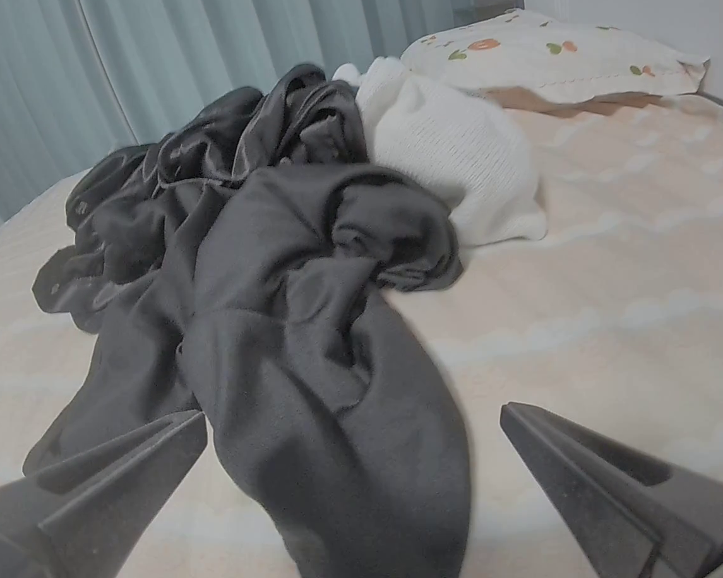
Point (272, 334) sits 14.8 cm from the camera.
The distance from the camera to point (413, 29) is 106.8 cm.
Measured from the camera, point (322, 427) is 12.4 cm away.
